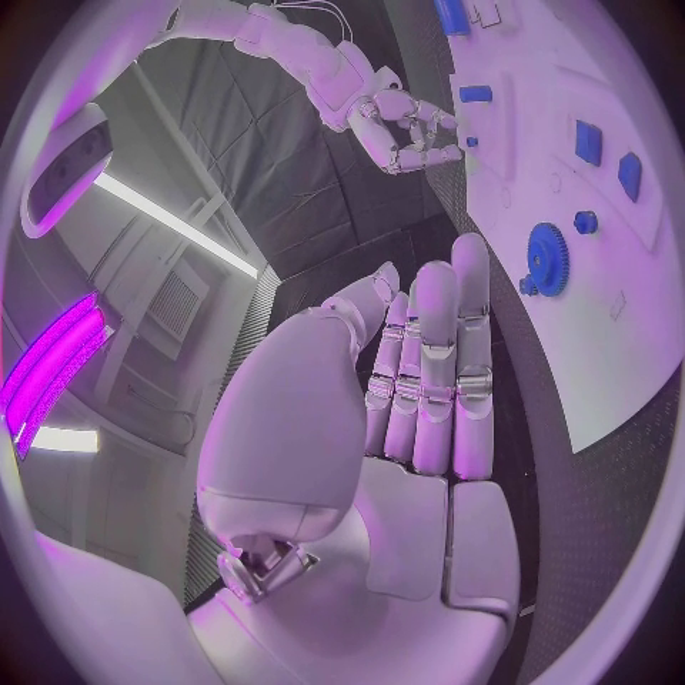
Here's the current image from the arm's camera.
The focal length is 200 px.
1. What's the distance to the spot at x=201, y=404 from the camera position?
1.260 m.
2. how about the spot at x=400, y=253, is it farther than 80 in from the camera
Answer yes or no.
No.
